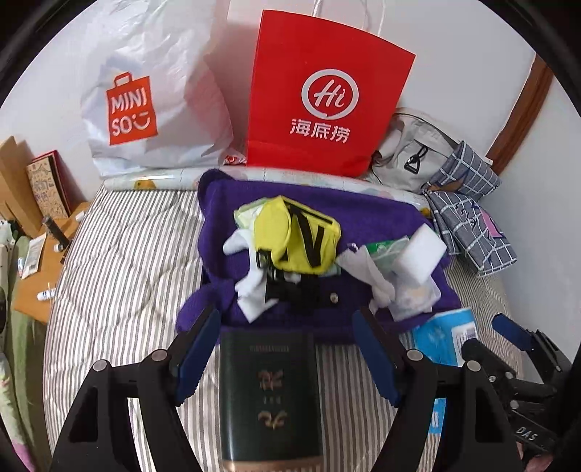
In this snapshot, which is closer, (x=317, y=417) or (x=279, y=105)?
(x=317, y=417)

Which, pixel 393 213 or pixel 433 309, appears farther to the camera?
pixel 393 213

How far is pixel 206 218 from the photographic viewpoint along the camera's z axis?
0.838ft

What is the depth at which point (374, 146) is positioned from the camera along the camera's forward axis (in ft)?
1.109

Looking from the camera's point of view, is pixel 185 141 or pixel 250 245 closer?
pixel 250 245

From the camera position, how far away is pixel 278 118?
29.4cm

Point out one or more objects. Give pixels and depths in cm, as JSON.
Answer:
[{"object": "bed", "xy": [120, 254], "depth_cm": 23.9}]

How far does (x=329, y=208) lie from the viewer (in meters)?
0.327

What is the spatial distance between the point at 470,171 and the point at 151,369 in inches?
21.11

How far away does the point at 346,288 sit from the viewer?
26.9 cm

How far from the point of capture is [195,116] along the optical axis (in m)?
0.235

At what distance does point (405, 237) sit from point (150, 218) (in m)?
0.372

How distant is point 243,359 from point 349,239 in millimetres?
226

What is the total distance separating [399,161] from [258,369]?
1.383 ft

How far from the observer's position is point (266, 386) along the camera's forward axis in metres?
0.144

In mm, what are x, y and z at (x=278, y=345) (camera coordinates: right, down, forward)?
(-7, 73, 164)

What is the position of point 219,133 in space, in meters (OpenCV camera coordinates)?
(-0.104, -0.185, 0.301)

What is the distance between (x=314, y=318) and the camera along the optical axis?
0.240 m
